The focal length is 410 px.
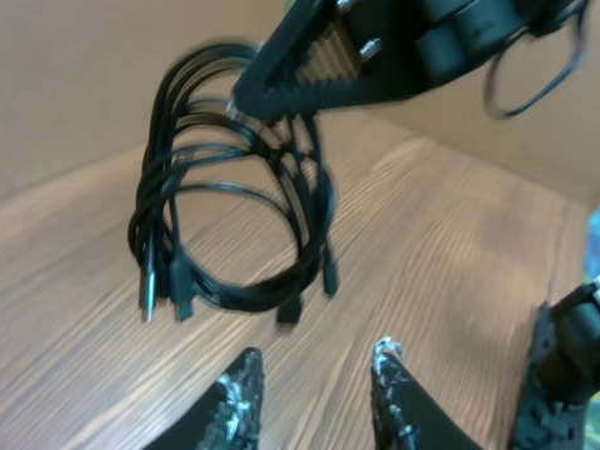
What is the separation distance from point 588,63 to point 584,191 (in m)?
0.275

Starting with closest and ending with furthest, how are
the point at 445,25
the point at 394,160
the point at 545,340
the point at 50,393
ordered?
the point at 445,25 → the point at 50,393 → the point at 545,340 → the point at 394,160

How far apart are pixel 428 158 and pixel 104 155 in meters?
0.664

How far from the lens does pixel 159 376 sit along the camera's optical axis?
0.449 m

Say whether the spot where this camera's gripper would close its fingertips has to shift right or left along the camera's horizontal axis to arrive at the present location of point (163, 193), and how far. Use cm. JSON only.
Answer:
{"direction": "left", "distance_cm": 6.6}

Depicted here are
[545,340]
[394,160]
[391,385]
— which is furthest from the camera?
[394,160]

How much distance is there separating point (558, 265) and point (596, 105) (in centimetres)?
34.9

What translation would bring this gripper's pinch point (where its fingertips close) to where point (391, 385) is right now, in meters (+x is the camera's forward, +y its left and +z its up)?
(-0.022, -0.012, 0.005)

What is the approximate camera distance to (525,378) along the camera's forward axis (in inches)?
18.74

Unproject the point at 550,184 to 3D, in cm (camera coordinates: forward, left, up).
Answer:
(89.0, -57.2, 9.3)

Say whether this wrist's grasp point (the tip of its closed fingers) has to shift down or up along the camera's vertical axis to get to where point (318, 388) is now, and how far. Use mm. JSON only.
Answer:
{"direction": "down", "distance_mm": 152}

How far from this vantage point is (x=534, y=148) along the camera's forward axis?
0.872 m

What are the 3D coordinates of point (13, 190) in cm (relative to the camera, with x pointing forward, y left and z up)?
(63.6, 43.3, 5.2)

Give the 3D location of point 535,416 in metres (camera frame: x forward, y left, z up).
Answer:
(0.435, -0.263, -0.215)

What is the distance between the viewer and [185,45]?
0.782m

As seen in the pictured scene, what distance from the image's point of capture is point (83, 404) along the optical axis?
0.417m

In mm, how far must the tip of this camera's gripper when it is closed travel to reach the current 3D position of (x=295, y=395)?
389

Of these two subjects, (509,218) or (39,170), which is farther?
(509,218)

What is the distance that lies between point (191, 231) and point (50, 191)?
0.235m

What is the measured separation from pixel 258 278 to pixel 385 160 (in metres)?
0.444

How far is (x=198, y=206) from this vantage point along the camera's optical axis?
672 millimetres

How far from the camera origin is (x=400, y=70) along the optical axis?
6.34 inches

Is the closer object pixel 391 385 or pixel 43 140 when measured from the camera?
pixel 391 385

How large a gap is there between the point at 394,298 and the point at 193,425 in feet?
1.792

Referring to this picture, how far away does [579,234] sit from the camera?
770mm

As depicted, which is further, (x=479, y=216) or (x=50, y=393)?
(x=479, y=216)

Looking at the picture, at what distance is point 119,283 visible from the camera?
0.537 m
